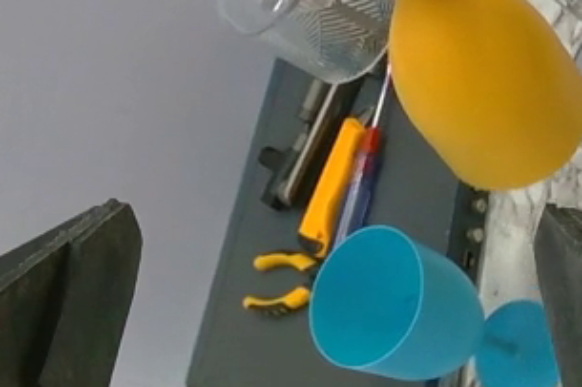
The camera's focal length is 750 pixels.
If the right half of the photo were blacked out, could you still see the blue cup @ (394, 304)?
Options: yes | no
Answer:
no
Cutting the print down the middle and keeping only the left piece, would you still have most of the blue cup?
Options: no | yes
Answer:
no
